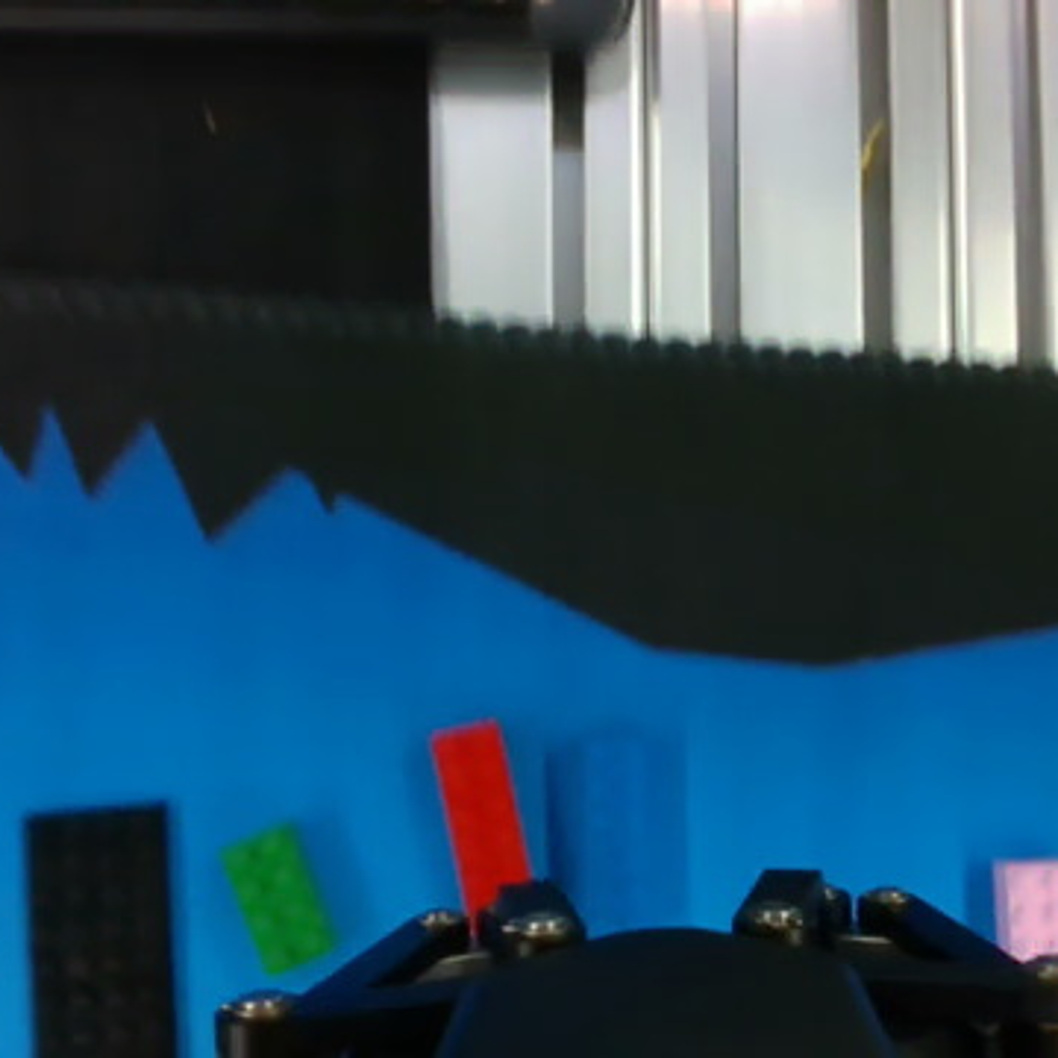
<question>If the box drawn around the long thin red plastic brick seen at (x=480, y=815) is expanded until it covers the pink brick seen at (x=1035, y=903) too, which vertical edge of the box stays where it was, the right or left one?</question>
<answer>left</answer>
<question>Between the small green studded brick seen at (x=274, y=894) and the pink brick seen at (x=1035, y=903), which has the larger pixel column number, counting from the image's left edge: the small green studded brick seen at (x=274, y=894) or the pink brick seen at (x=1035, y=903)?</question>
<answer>the pink brick</answer>
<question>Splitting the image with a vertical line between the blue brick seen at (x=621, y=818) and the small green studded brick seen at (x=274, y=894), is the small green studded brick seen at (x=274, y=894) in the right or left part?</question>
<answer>left</answer>
